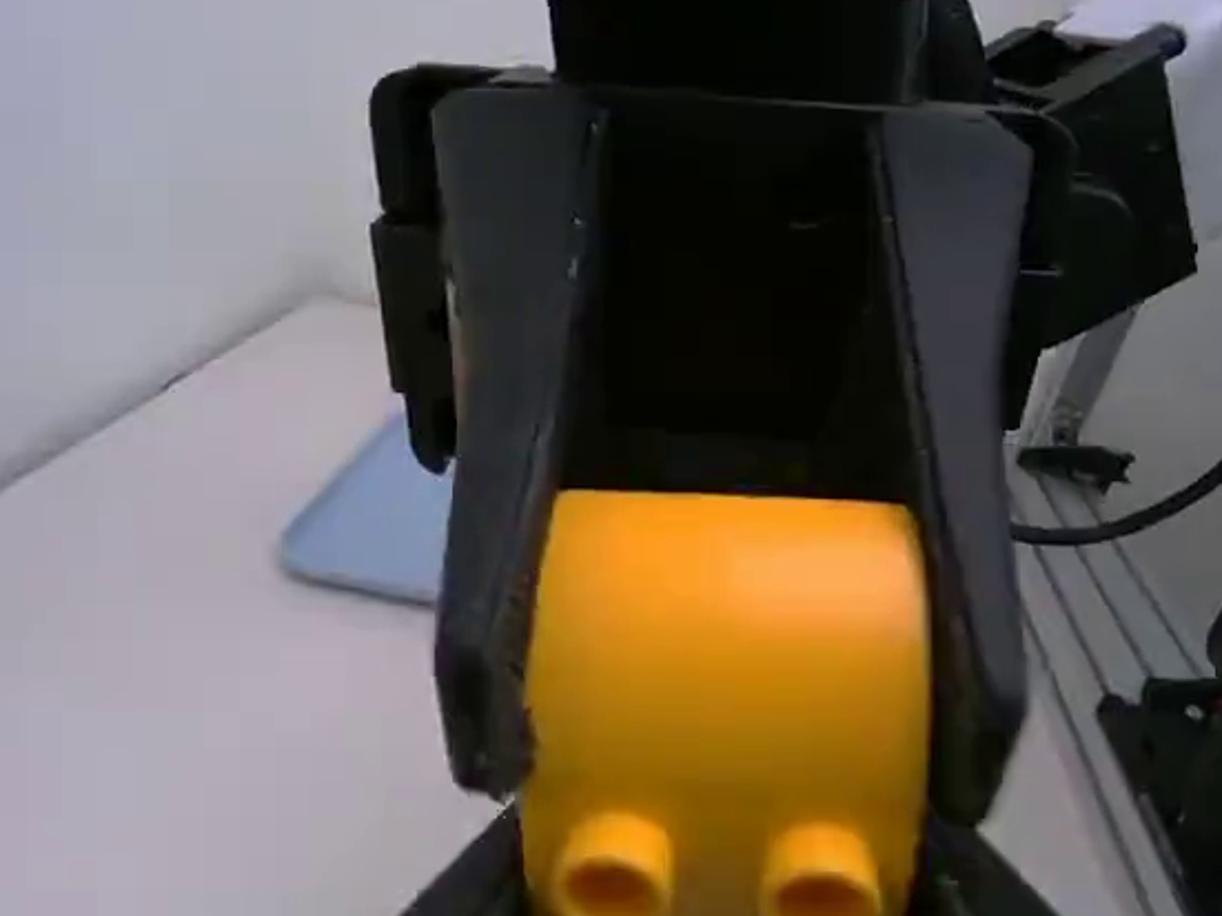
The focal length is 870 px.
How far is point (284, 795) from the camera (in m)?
0.393
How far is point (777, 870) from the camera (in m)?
0.066
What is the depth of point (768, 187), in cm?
11.6
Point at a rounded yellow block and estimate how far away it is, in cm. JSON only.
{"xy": [728, 655], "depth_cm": 6.6}
